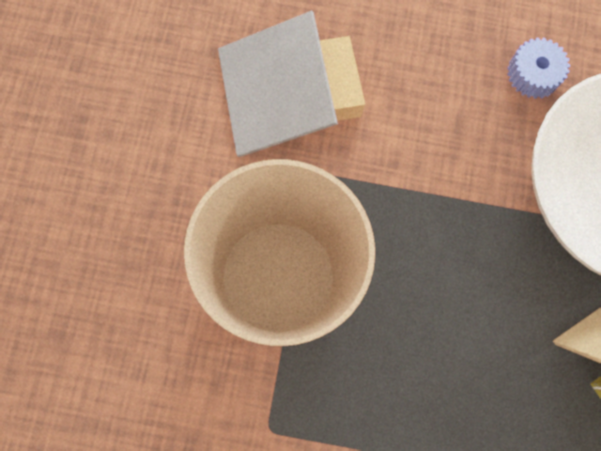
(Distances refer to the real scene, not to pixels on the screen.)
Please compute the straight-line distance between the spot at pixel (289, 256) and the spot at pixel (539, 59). About 26.5 cm.
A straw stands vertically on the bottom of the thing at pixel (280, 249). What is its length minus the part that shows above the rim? About 9.7 cm.
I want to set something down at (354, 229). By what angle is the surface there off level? About 82 deg.
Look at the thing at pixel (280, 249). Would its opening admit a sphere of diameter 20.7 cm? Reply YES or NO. NO.
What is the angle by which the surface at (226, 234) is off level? About 81 deg.
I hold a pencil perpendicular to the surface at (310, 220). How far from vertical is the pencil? About 81 deg.
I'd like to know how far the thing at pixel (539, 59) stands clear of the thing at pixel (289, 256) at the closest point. About 20.5 cm.
